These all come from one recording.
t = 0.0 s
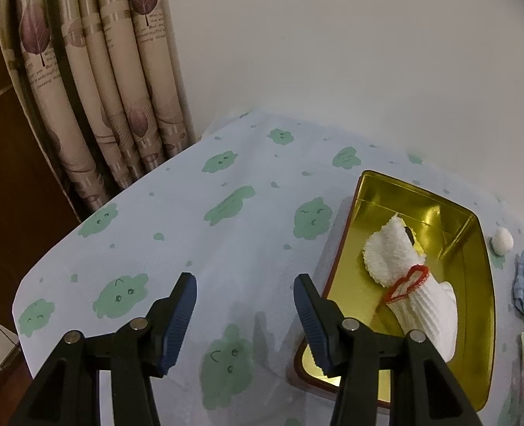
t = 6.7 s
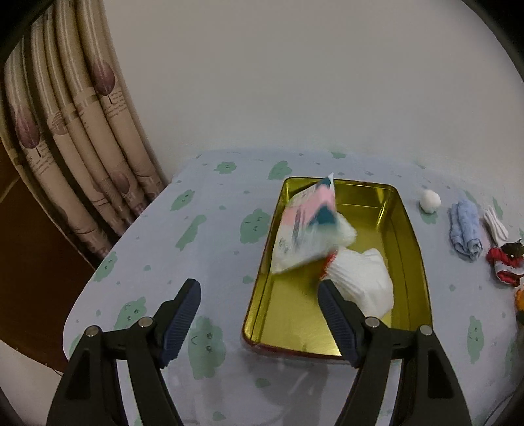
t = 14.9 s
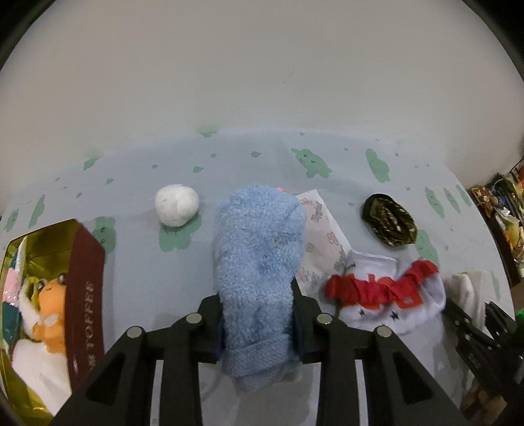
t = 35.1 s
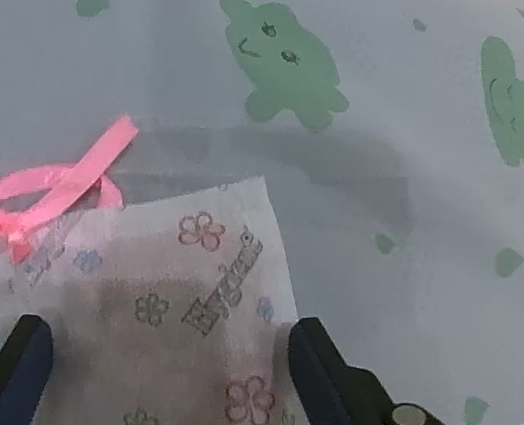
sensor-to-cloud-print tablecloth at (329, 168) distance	16 cm
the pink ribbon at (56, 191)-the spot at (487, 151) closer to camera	the pink ribbon at (56, 191)
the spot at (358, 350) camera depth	14 cm
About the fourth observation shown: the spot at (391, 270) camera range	15 cm
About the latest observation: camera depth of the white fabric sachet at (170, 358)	12 cm
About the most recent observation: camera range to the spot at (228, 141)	14 cm
